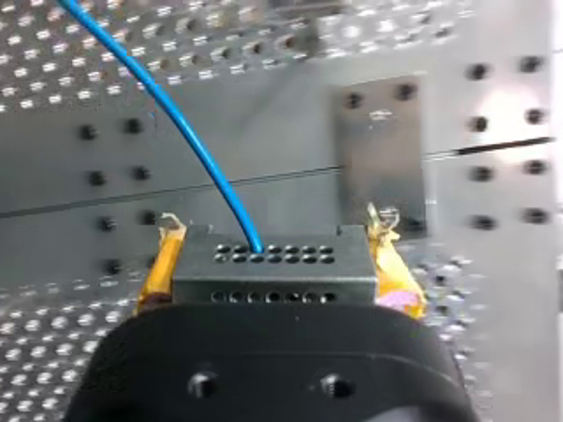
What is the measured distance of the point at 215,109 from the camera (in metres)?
0.360

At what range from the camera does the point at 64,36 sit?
1.197 feet

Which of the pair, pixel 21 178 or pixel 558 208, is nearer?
pixel 558 208

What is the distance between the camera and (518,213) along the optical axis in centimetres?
34.8

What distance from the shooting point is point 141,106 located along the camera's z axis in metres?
0.366

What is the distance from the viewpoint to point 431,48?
0.339m

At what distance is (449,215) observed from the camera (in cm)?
35.2

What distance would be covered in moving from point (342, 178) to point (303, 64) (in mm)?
79

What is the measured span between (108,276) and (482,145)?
0.276 m

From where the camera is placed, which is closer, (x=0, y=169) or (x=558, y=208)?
(x=558, y=208)

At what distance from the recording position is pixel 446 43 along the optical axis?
13.30 inches

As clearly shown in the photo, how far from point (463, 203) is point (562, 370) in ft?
0.438

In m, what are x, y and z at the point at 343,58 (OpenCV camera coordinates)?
(0.040, -0.098, 0.346)

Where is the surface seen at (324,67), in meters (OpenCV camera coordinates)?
(0.028, -0.093, 0.348)

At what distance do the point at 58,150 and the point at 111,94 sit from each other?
2.24 inches

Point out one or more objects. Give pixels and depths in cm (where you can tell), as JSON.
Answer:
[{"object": "thin blue cable", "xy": [183, 132]}, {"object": "perforated metal desk", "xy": [7, 97], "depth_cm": 37.7}]

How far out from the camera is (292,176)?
361mm
